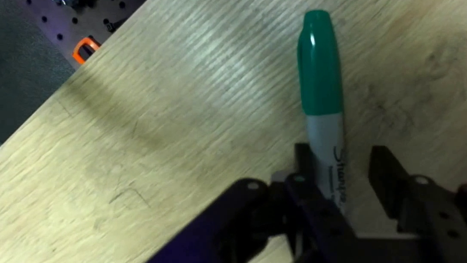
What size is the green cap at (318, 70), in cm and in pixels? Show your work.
Real size ≈ 5.4 cm
Endpoints: (313, 10), (323, 114)
Size in pixels = √((323 − 313)² + (114 − 10)²) = 104 px
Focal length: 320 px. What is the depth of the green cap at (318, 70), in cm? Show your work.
Depth = focal length × real size ÷ size in pixels = 320 × 5.4 ÷ 104 = 16.6 cm
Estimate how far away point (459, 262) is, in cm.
7.5
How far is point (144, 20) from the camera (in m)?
0.181
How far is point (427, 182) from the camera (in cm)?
12.5
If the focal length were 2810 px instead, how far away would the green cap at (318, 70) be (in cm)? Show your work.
Depth = focal length × real size ÷ size in pixels = 2810 × 5.4 ÷ 104 = 145.9 cm
